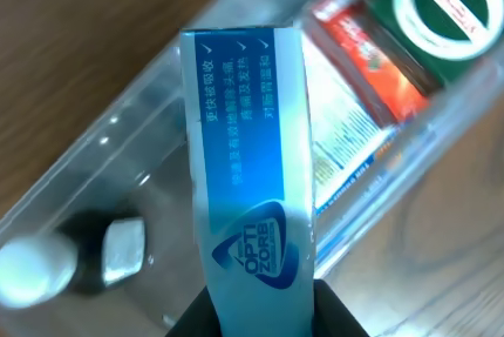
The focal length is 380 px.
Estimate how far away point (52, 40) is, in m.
0.304
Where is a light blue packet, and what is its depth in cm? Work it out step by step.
Position in the image: (250, 176)
Edge pixels: (194, 207), (312, 197)
Span in pixels = sqrt((312 - 194)**2 + (207 - 197)**2) = 118 px
True span ~ 2.2 cm
Distance from the camera = focal length * true span / span in pixels = 380 * 2.2 / 118 = 7.1 cm
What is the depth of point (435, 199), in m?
0.276
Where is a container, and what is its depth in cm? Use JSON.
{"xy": [56, 176], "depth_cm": 20.1}
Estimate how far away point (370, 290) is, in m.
0.273
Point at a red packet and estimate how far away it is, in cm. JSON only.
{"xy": [367, 53], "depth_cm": 22.4}
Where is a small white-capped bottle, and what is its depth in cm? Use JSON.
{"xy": [33, 270], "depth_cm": 16.8}
